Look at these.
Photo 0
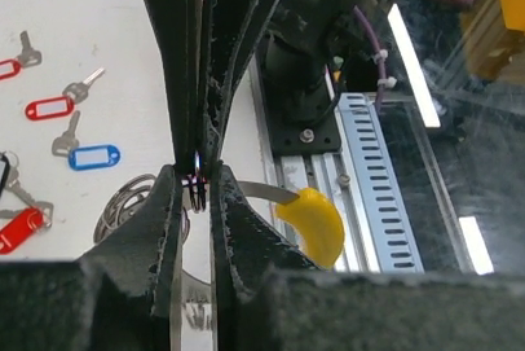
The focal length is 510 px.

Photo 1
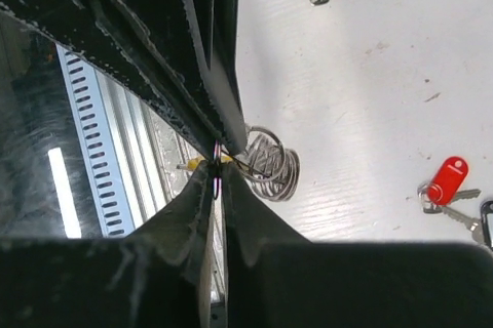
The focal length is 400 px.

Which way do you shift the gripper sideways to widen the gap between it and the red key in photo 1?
Left.
